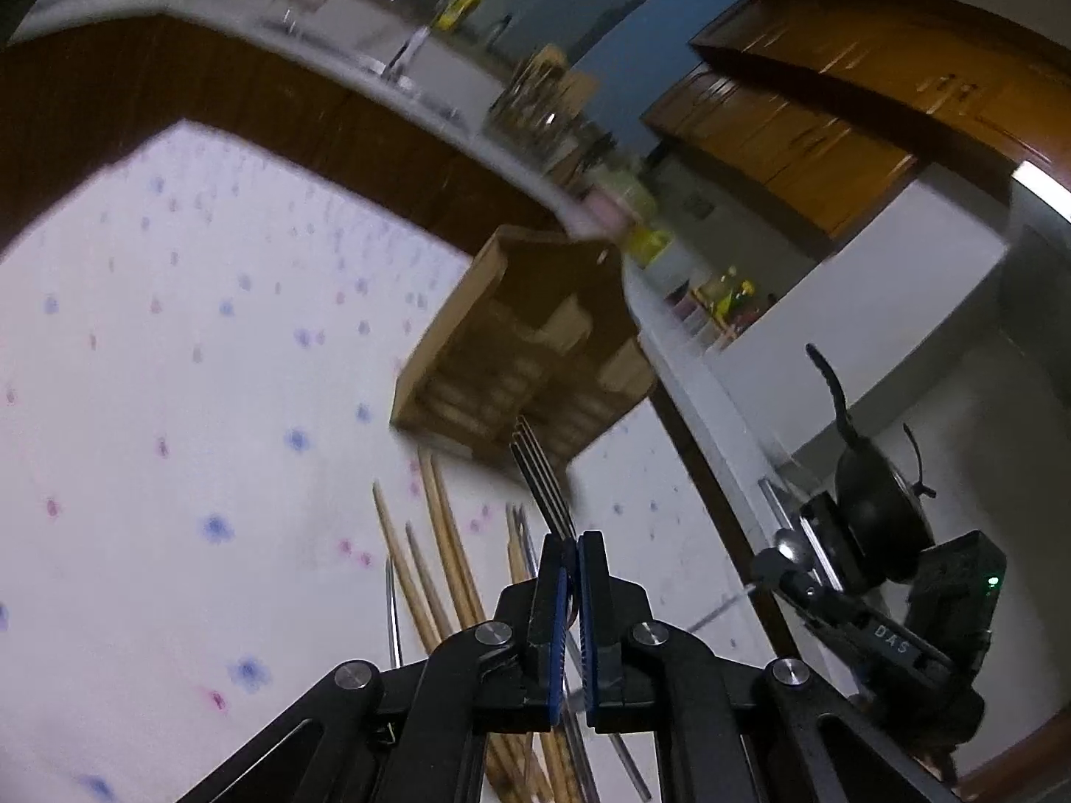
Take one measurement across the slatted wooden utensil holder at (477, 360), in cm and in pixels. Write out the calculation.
True size ≈ 19.2 cm
Opposite edges: (476, 458), (611, 244)
Size in the image = √((611 - 476)² + (458 - 244)²) = 253 px
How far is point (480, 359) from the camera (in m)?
0.286
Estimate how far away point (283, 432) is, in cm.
23.6
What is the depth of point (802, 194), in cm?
96.8
